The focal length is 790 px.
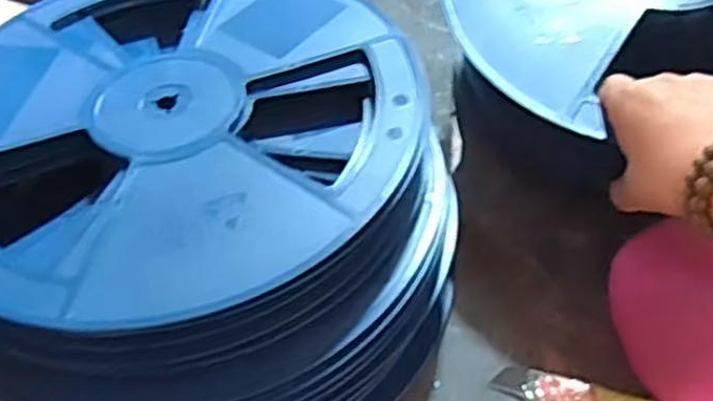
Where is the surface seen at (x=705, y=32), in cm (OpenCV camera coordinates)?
(23.7, -11.5, 52.5)

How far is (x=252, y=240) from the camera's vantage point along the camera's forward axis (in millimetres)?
434

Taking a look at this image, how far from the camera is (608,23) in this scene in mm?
528

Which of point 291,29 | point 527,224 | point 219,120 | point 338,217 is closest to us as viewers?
point 338,217

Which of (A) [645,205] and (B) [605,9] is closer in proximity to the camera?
(A) [645,205]

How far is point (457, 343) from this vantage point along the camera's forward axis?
1.783 feet

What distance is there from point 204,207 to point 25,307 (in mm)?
102

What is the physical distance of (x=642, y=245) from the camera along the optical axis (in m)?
0.52

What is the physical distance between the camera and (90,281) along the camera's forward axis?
1.365ft

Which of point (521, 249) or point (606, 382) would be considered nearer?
point (606, 382)

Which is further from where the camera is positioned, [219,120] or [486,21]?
[486,21]

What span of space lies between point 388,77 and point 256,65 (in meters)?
0.09

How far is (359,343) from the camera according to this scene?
0.50 meters

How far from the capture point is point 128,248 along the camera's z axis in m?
0.43

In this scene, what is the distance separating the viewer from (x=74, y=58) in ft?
1.77

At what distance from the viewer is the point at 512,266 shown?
576mm

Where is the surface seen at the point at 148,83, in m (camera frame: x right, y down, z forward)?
(-0.135, -0.077, 0.510)

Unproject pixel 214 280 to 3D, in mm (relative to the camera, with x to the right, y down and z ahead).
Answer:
(-75, 41, 426)

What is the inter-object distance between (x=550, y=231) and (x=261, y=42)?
25.8 cm

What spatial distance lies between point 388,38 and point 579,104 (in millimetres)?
133

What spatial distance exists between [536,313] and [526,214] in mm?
91

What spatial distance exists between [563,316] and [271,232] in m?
0.23

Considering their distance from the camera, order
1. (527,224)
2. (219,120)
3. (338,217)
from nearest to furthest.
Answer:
1. (338,217)
2. (219,120)
3. (527,224)
